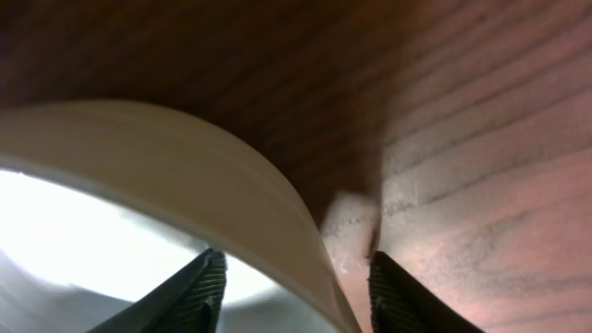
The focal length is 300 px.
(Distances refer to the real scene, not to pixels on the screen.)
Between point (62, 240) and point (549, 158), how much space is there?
0.141 meters

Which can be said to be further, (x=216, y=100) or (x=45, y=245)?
(x=45, y=245)

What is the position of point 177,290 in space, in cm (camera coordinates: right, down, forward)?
(-2.5, 2.8, 6.5)

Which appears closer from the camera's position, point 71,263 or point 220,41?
point 220,41

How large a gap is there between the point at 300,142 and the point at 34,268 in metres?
0.094

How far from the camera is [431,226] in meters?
0.090

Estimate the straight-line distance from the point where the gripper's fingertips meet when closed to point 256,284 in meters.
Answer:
0.014

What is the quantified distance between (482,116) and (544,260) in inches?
2.39

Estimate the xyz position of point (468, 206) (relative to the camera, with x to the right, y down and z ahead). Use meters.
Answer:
(0.051, 0.012, 0.086)

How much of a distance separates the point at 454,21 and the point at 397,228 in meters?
0.057

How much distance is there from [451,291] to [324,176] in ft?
0.221

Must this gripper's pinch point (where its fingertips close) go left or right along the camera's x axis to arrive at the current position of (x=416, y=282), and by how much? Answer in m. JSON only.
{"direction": "right", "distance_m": 0.030}

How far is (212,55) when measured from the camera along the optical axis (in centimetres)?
6.6

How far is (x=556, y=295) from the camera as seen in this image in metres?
0.105

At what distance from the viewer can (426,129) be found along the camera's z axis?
0.074 meters

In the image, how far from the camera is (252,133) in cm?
7.6

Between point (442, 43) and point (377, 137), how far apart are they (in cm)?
2.5

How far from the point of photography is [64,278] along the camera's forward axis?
0.100 meters

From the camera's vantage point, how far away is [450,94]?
7.0 centimetres

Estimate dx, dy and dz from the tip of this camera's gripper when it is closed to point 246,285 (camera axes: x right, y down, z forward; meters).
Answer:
(-0.016, 0.006, 0.006)

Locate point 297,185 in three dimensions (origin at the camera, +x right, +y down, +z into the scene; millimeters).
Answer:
(1, 6, 84)

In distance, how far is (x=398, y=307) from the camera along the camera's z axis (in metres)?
0.069

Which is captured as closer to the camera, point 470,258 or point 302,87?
point 302,87

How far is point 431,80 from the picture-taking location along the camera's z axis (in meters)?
0.068
